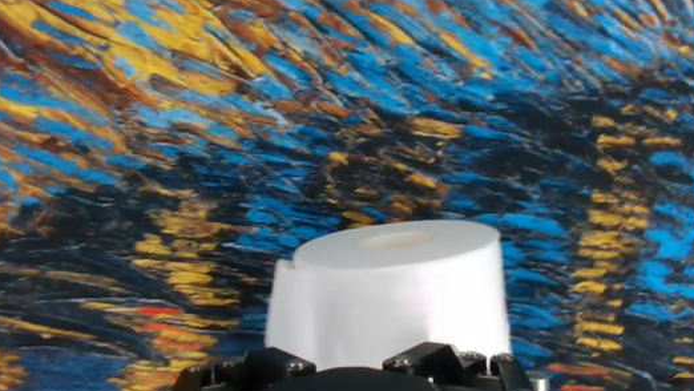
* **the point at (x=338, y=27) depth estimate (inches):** 14.5
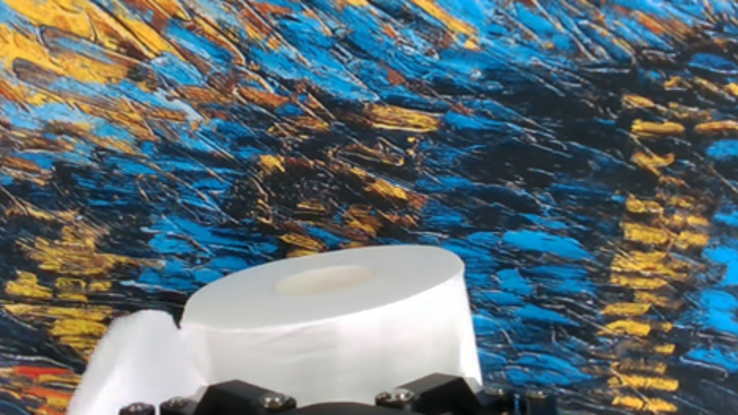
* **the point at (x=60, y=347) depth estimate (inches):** 13.0
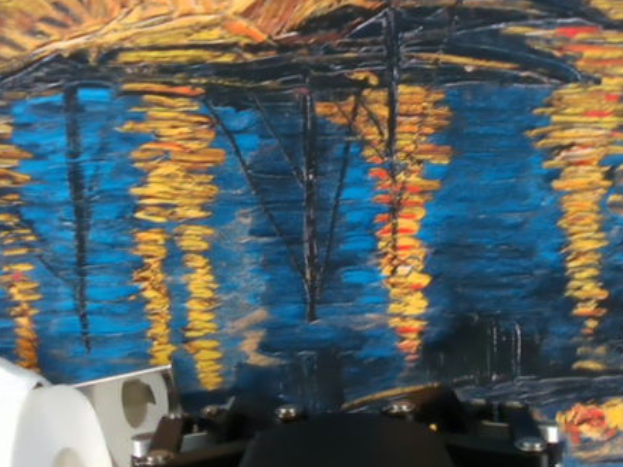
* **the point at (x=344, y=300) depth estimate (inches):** 16.1
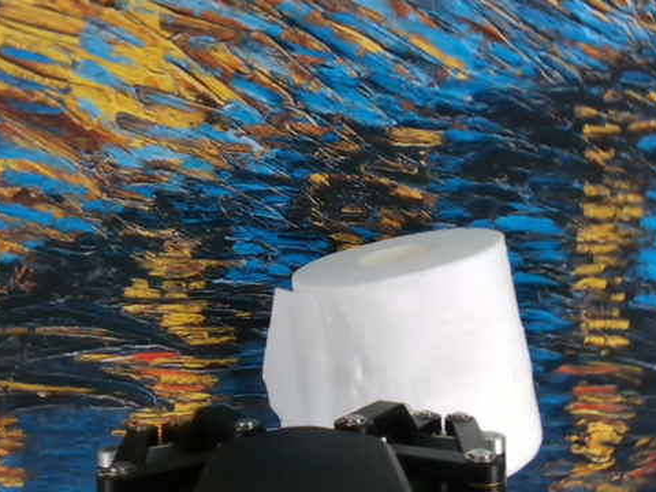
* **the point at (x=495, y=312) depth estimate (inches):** 11.7
